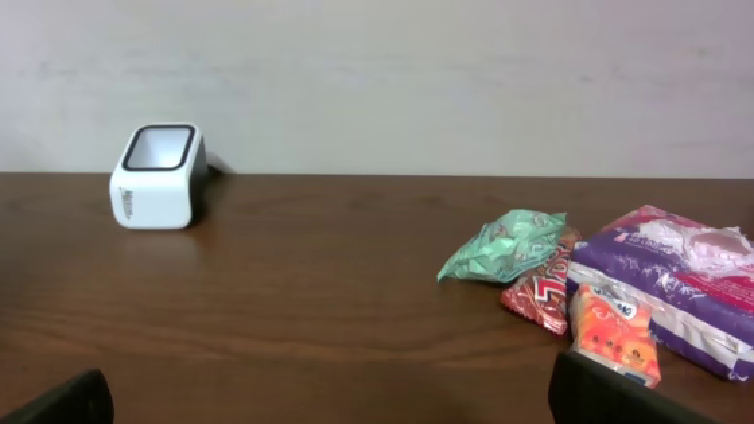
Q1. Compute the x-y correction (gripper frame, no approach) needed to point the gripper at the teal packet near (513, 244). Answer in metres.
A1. Right by 0.164 metres and down by 0.086 metres.

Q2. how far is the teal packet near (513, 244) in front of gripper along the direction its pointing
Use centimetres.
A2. 26.5 centimetres.

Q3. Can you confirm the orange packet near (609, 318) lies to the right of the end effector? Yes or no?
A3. Yes.

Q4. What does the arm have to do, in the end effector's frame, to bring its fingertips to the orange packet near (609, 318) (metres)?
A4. Right by 0.201 metres, down by 0.104 metres and forward by 0.182 metres.

